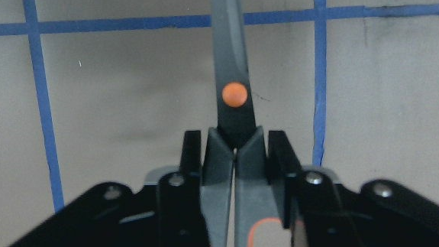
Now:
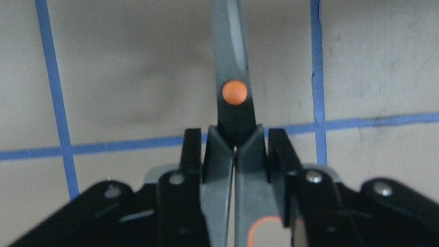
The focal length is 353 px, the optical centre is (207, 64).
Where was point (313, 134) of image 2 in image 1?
[312, 20]
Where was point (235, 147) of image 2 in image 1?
moved
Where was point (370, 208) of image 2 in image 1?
on the gripper
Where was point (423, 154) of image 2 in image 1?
[432, 49]
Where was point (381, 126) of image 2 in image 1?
[387, 15]
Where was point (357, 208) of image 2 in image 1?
on the gripper
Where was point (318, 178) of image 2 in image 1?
on the gripper
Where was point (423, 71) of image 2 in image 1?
out of view
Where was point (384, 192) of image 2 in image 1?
on the gripper
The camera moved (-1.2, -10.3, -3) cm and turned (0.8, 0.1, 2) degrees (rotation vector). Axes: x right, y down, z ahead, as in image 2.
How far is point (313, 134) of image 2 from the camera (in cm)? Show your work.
In image 1: (312, 20)
Lens distortion: small
Without the rotation = (312, 20) rotated by (-0.8, -0.1, -2) degrees = (310, 21)
Disparity in y = 21 - 134 = -113 px
Pixels from centre = 21 - 64 = -43 px
Depth = (focal length * move down - pixels from centre * move ahead) / disparity = (353 * (-10.3) - (-43) * (-3)) / (-113) = (-3635.9 - 129) / (-113) = -3764.9 / (-113) = 33.3 cm
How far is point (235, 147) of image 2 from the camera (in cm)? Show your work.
In image 1: it moved, so can't triangulate
Estimated depth: about 14.7 cm
